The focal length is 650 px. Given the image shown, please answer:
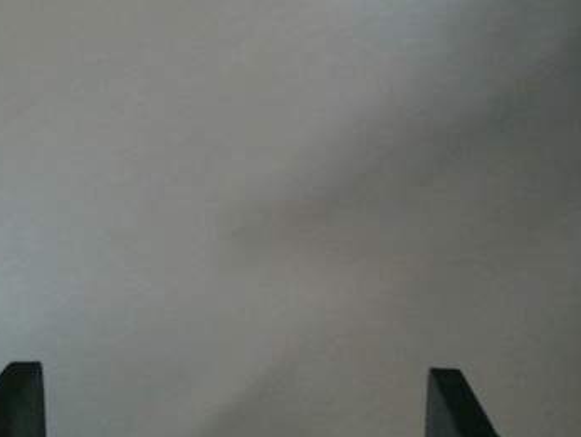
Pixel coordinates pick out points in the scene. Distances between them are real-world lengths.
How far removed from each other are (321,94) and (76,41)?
11.2 centimetres

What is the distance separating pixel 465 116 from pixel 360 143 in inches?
1.94

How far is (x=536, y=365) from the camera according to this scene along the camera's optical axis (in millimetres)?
303

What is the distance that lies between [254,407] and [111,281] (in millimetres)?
85

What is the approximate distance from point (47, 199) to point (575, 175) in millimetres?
237

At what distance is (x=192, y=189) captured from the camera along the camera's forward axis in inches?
11.38

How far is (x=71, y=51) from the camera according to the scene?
0.922 feet

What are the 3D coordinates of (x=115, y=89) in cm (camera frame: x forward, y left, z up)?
(28.4, 7.8, 5.7)

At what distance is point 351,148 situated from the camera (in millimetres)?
290

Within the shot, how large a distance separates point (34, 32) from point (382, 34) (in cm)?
15.5

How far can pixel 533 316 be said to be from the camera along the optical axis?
0.301m

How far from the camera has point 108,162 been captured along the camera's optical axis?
11.28 inches

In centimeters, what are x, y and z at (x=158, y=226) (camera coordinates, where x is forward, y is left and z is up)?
(29.0, 5.9, -0.3)

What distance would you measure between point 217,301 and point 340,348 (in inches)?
2.31

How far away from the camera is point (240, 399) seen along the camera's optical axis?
0.299 m

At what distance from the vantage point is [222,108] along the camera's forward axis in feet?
0.939

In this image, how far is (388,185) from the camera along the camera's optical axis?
293mm

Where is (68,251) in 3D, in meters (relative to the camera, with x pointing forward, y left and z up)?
(0.290, 0.099, -0.014)
